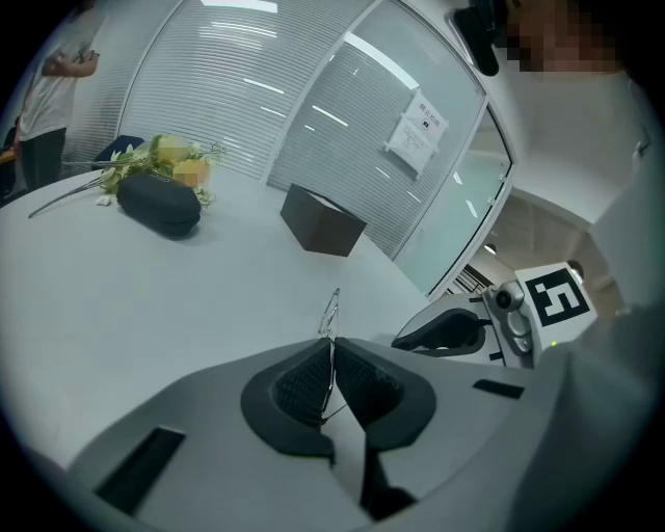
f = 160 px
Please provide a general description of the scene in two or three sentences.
A gripper with dark, textured fingertips holds a thin wire-framed object above a white table, with a second gripper bearing a black-and-white marker to the right. On the table are a bunch of flowers, a dark rounded case and a dark box. Behind the table are glass partitions with blinds and posted paper notices, and a person in a light top stands at the left.

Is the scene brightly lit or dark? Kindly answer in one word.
Bright

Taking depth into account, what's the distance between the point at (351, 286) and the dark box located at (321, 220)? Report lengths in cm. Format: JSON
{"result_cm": 13.4}

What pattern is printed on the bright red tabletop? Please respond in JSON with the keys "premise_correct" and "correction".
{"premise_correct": false, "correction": "The tabletop is plain white, not bright red, and no printed pattern is visible on it."}

